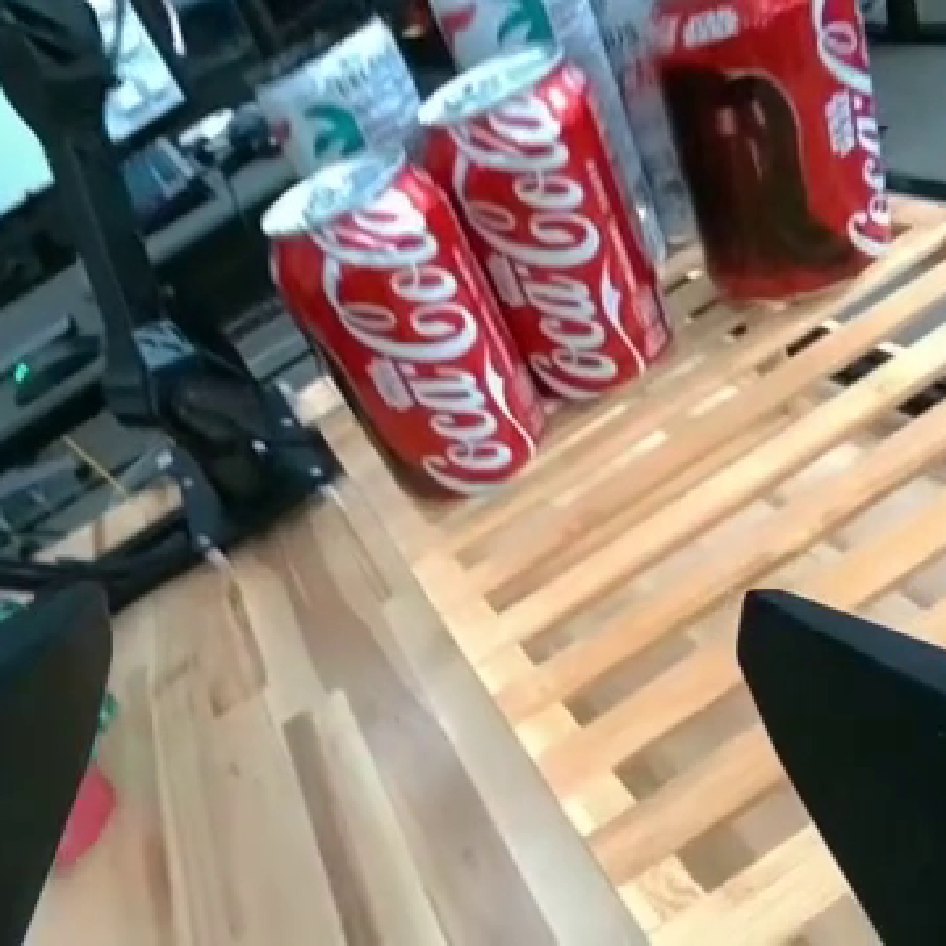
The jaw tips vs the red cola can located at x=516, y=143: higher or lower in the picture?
lower

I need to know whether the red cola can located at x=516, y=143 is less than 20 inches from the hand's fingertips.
yes

